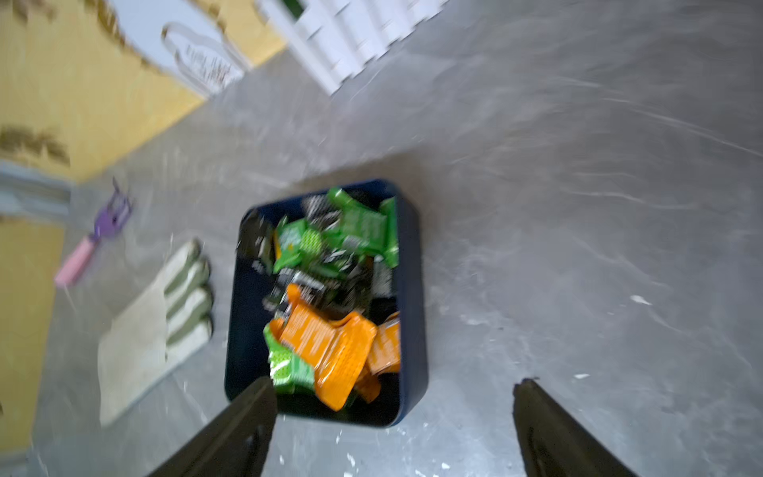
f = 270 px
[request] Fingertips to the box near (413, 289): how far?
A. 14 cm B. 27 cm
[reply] A.
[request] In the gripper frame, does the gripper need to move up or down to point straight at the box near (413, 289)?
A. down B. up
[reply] A.
